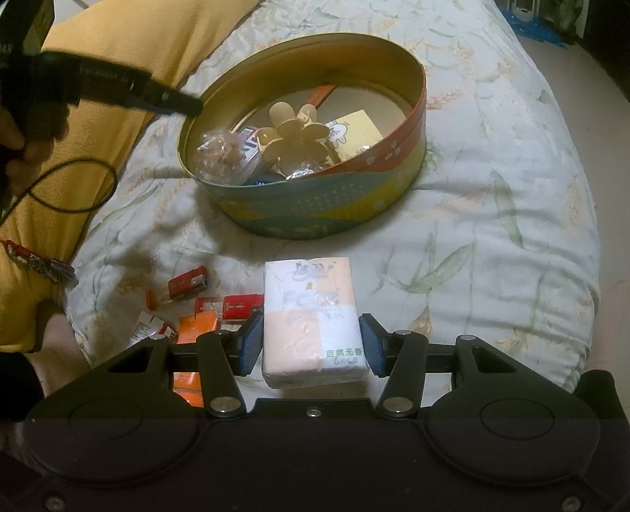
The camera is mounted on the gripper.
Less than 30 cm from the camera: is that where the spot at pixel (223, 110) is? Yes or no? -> no
